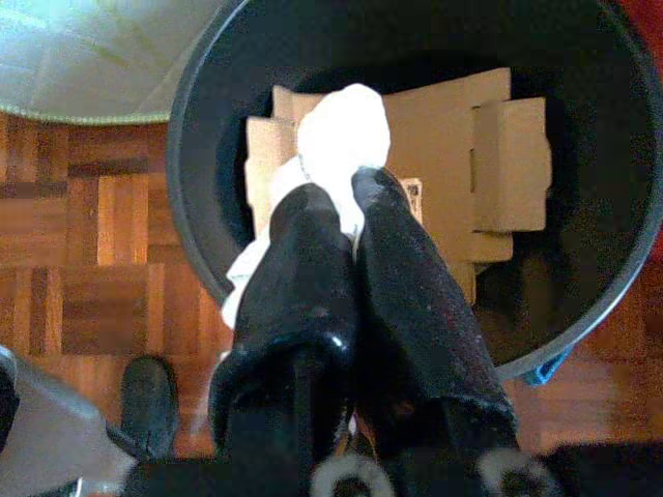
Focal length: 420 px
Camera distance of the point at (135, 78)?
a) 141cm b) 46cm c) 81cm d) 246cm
b
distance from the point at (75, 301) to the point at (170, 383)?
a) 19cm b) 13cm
a
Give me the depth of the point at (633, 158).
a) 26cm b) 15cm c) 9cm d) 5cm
a
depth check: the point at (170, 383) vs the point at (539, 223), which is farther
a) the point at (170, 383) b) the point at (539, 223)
a
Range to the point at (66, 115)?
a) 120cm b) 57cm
b
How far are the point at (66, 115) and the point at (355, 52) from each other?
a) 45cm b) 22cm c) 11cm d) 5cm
a
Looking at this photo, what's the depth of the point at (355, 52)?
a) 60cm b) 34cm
b
